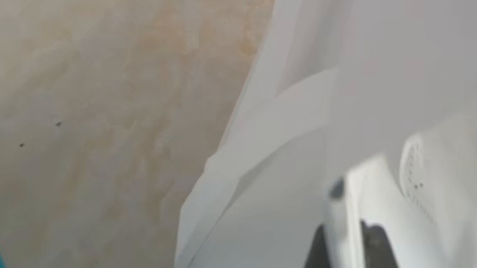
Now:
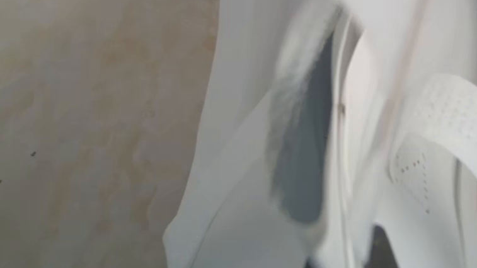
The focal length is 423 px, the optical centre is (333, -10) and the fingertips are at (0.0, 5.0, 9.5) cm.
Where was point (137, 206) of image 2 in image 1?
[151, 197]
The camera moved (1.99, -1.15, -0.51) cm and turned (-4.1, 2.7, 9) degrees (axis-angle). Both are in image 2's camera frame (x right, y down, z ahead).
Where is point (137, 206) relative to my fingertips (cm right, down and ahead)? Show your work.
Same point in image 1: (151, 197)
Lens distortion: small, but non-square pixels can throw off triangulation
Estimated depth ≈ 27.8 cm
Right of the camera ≈ -13.0 cm
Down from the camera ≈ 13.3 cm
From the fingertips = (right, down, depth) - fingertips = (-13.0, 13.3, 27.8) - (0.0, 5.0, 9.5) = (-13.0, 8.3, 18.3) cm
Between the fingers? no
